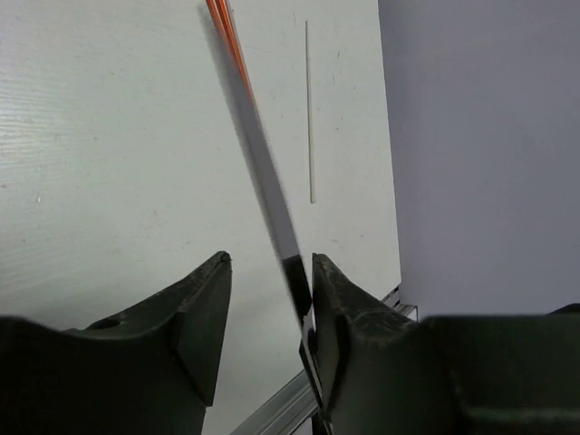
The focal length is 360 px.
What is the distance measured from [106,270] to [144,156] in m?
0.09

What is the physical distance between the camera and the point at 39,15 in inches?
8.83

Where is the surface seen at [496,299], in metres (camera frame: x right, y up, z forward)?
(0.395, -0.146, 0.654)

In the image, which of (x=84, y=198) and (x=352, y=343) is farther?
(x=84, y=198)

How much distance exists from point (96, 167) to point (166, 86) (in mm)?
93

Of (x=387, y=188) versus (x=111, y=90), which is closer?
(x=111, y=90)

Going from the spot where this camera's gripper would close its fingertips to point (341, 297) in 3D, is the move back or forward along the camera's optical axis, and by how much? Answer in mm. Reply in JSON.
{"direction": "back", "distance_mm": 55}

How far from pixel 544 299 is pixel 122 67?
711 millimetres

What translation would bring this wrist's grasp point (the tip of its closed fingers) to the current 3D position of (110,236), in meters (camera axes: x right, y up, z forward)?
(-0.122, 0.005, 0.110)

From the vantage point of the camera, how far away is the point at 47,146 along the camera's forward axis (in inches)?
8.97

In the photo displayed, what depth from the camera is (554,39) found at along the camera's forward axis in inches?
21.26

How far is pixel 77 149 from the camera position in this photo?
0.795 ft

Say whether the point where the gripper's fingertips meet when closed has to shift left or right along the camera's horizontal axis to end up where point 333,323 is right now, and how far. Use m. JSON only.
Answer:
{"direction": "right", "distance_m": 0.018}

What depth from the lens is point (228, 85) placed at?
350 mm

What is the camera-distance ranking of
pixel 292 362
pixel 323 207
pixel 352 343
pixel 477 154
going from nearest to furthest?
pixel 352 343 → pixel 292 362 → pixel 323 207 → pixel 477 154

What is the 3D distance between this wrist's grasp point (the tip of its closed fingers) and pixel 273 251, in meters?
0.26

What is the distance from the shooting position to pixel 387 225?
0.66m

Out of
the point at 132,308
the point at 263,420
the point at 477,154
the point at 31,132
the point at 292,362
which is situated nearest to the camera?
the point at 132,308

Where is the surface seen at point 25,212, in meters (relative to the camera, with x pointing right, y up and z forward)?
(-0.160, 0.005, 0.219)

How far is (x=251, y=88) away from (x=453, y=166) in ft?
1.49

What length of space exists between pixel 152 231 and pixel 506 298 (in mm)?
638

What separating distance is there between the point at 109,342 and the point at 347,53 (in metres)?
0.57

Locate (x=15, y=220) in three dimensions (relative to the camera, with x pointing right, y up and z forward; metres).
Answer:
(-0.163, 0.000, 0.215)

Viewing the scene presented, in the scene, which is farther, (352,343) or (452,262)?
(452,262)

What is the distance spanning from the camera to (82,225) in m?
0.24

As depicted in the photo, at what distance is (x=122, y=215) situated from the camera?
267 mm

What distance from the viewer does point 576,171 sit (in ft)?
1.80
